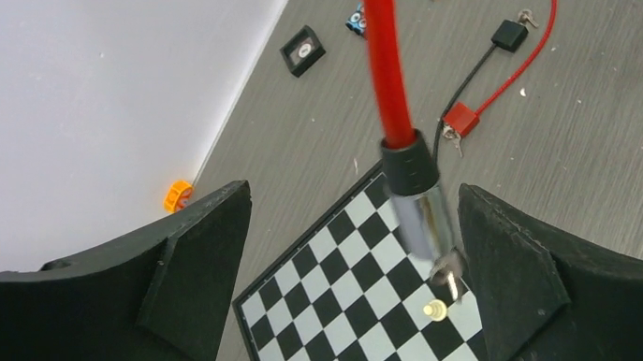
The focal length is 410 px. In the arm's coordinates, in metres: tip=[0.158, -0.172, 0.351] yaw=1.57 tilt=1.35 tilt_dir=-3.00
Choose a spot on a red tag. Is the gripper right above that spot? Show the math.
Red tag: pixel (460, 121)
Going straight down, the gripper lands at: (386, 203)
Gap right in the image ≈ -0.053 m (measured parallel to the ground, though from here the point appears right of the landing spot)
Gap up in the image ≈ 0.180 m
Image right, in the arm's axes = (cos(yaw), sin(yaw)) = (cos(1.57), sin(1.57)) = (0.001, 1.000)
Image up, in the arm's axes = (-sin(yaw), cos(yaw)) = (-1.000, 0.001)
Move = gap right × image right + gap up × image up = -0.053 × (0.001, 1.000) + 0.180 × (-1.000, 0.001) = (-0.180, -0.053) m
Goal = tip + move = (0.158, -0.172) + (-0.180, -0.053) = (-0.022, -0.225) m
Length of the move = √((-0.180)² + (-0.053)²) = 0.188 m
Lined up (within 0.02 m)? 0.188 ≥ 0.02, so no
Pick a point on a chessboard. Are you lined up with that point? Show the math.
Chessboard: pixel (338, 315)
Going straight down, the gripper lands at: (386, 203)
Gap right in the image ≈ -0.231 m
Gap up in the image ≈ -0.035 m
Image right, in the arm's axes = (cos(yaw), sin(yaw)) = (cos(1.57), sin(1.57)) = (0.001, 1.000)
Image up, in the arm's axes = (-sin(yaw), cos(yaw)) = (-1.000, 0.001)
Move = gap right × image right + gap up × image up = -0.231 × (0.001, 1.000) + (-0.035) × (-1.000, 0.001) = (0.035, -0.231) m
Goal = tip + move = (0.158, -0.172) + (0.035, -0.231) = (0.193, -0.403) m
Length of the move = √(0.035² + (-0.231)²) = 0.234 m
Lined up (within 0.02 m)? 0.234 ≥ 0.02, so no
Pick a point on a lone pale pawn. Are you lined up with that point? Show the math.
Lone pale pawn: pixel (434, 311)
Going straight down, the gripper lands at: (386, 203)
Gap right in the image ≈ -0.103 m (measured parallel to the ground, though from here the point appears right of the landing spot)
Gap up in the image ≈ -0.034 m
Image right, in the arm's axes = (cos(yaw), sin(yaw)) = (cos(1.57), sin(1.57)) = (0.001, 1.000)
Image up, in the arm's axes = (-sin(yaw), cos(yaw)) = (-1.000, 0.001)
Move = gap right × image right + gap up × image up = -0.103 × (0.001, 1.000) + (-0.034) × (-1.000, 0.001) = (0.034, -0.103) m
Goal = tip + move = (0.158, -0.172) + (0.034, -0.103) = (0.192, -0.275) m
Length of the move = √(0.034² + (-0.103)²) = 0.108 m
Lined up (within 0.02 m)? 0.108 ≥ 0.02, so no
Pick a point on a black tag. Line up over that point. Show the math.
Black tag: pixel (509, 35)
Going straight down, the gripper lands at: (386, 203)
Gap right in the image ≈ 0.023 m
Gap up in the image ≈ 0.278 m
Image right, in the arm's axes = (cos(yaw), sin(yaw)) = (cos(1.57), sin(1.57)) = (0.001, 1.000)
Image up, in the arm's axes = (-sin(yaw), cos(yaw)) = (-1.000, 0.001)
Move = gap right × image right + gap up × image up = 0.023 × (0.001, 1.000) + 0.278 × (-1.000, 0.001) = (-0.278, 0.023) m
Goal = tip + move = (0.158, -0.172) + (-0.278, 0.023) = (-0.120, -0.149) m
Length of the move = √((-0.278)² + 0.023²) = 0.279 m
Already lined up (within 0.02 m)? 0.279 ≥ 0.02, so no
